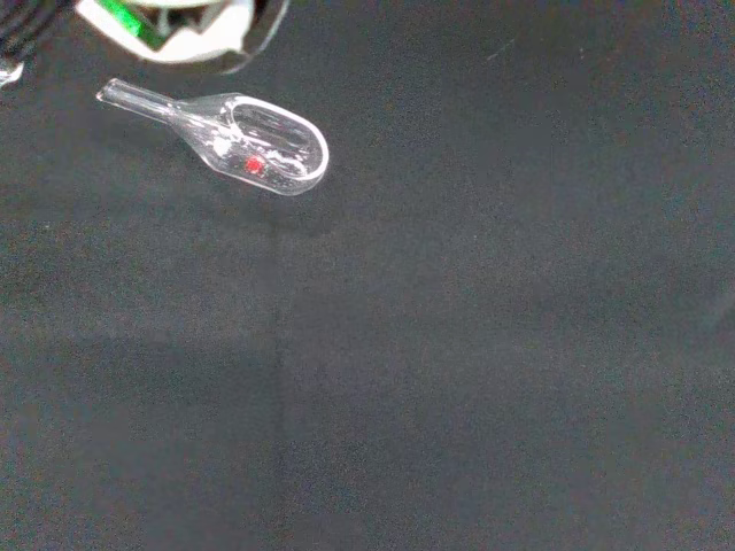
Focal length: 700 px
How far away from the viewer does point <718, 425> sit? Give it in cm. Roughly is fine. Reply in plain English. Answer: It's about 30 cm away.
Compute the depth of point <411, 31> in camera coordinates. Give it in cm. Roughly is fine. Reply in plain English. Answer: 38 cm, roughly.
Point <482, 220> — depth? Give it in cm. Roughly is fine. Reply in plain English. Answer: 33 cm.
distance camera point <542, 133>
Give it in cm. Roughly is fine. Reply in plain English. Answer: 36 cm, roughly.
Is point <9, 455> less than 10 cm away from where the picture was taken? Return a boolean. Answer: false
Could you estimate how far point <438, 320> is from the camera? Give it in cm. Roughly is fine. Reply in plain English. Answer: It's 30 cm away.
